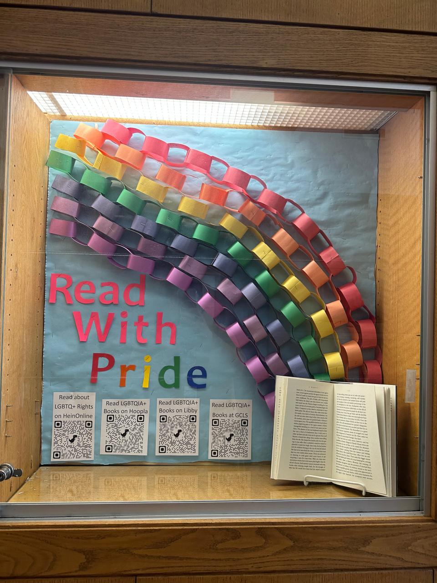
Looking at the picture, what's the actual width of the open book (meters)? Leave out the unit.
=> 0.31
